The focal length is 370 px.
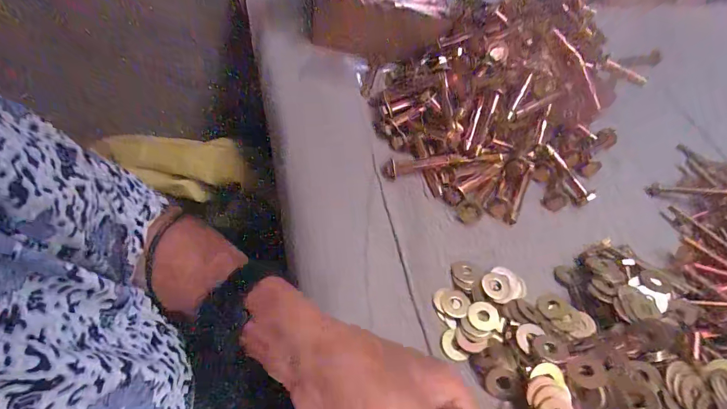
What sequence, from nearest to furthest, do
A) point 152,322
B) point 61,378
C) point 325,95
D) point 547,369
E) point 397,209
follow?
1. point 61,378
2. point 547,369
3. point 152,322
4. point 397,209
5. point 325,95

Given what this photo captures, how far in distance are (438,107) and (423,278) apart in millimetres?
157

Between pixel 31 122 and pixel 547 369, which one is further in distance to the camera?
pixel 547 369

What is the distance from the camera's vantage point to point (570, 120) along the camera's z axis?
37.7 centimetres

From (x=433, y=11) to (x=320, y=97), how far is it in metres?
0.147

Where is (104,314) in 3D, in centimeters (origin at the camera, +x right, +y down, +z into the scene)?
(-15.1, 6.4, 21.9)

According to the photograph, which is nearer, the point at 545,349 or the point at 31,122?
the point at 31,122

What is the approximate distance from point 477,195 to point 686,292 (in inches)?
6.42

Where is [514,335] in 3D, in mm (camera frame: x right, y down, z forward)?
(103, 89, 255)

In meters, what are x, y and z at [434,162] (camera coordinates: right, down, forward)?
(0.063, -0.038, 0.334)

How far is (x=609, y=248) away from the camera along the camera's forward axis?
30.8 centimetres

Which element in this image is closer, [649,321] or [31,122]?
[31,122]

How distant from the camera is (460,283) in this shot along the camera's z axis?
0.931 feet

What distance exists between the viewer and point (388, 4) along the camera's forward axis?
1.231 feet

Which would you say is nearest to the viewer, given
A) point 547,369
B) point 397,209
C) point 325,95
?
point 547,369

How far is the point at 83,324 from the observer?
202mm

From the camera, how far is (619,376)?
224mm

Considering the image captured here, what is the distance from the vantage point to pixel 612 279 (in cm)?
28.2

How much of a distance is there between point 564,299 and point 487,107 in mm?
174

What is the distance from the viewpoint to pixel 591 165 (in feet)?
1.184

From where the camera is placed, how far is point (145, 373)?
0.213m

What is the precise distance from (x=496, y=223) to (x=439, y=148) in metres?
0.082

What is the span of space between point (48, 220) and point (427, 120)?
28.0 centimetres
